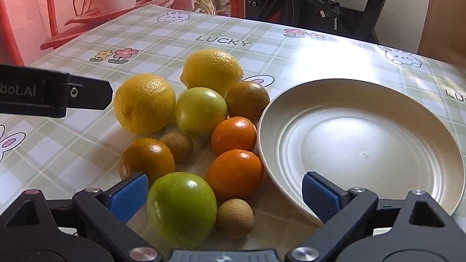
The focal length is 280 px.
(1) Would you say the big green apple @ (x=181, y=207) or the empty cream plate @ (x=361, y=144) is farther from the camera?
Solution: empty cream plate
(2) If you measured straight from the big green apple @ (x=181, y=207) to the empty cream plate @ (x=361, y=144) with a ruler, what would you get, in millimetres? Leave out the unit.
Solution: 170
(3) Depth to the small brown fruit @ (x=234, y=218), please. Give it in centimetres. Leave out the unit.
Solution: 16.0
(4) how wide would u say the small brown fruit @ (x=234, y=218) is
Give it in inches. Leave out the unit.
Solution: 0.9
